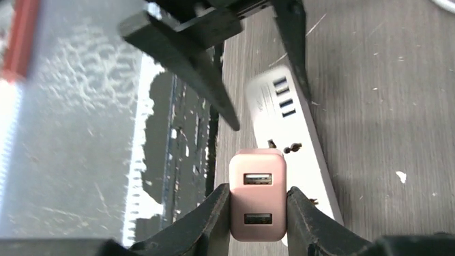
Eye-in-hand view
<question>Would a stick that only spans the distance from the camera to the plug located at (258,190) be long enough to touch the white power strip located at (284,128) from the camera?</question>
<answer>no</answer>
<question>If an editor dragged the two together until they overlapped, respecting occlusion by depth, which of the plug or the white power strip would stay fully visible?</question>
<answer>the plug</answer>
